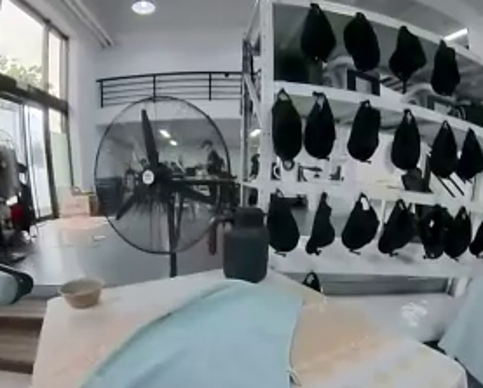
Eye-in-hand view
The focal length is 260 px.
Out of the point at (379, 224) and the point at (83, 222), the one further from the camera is the point at (83, 222).
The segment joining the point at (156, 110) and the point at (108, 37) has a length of 6.59 meters.
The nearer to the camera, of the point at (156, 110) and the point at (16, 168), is the point at (156, 110).
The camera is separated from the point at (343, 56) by 1.33 meters.
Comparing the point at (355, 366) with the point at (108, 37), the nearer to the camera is the point at (355, 366).
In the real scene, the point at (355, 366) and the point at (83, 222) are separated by 5.04 meters, point to point.
